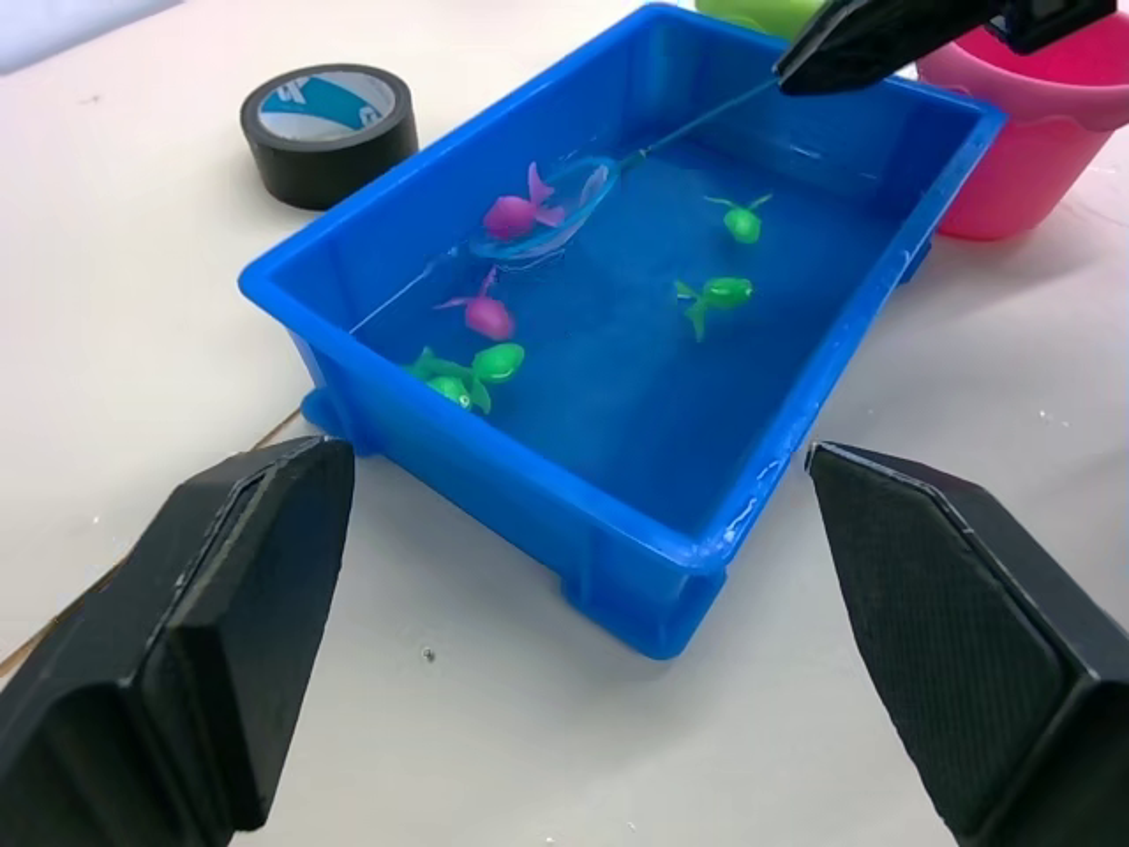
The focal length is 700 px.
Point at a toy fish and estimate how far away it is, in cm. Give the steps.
Pixel: (727, 292)
Opposite edges: (684, 312), (751, 283)
Apparent span = sqrt((751 - 684)^2 + (312 - 283)^2) = 73 px
Actual span: about 3.2 cm
Distance from the camera = focal length * actual span / apparent span = 700 * 3.2 / 73 = 30.7 cm
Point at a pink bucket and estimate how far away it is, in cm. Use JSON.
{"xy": [1064, 96], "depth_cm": 28.6}
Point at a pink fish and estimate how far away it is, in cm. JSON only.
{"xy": [512, 216], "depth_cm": 30.5}
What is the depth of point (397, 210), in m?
0.260
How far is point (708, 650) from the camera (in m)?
0.229
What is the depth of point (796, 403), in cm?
19.9
